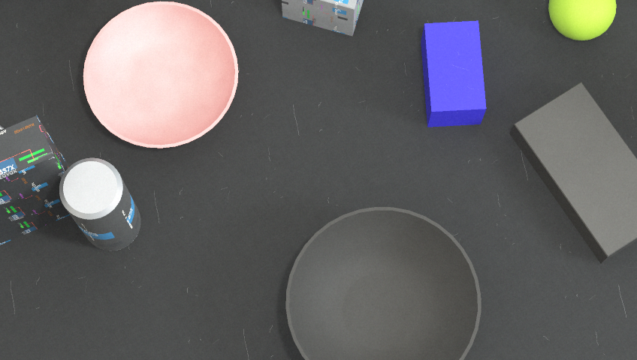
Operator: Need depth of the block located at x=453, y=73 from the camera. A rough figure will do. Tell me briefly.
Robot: 1.3m or so.
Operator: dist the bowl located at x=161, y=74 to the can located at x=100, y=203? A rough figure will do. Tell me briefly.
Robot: Around 0.2m.
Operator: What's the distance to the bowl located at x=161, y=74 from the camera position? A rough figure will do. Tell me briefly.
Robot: 1.4m or so.
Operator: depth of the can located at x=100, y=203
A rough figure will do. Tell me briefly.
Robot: Around 1.2m.
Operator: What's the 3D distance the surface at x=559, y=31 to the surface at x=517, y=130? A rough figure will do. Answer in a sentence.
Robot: My estimate is 0.1m.
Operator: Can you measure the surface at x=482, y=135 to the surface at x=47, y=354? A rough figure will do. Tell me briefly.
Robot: Approximately 0.4m.
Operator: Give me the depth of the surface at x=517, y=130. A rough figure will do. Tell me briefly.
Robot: Roughly 1.3m.
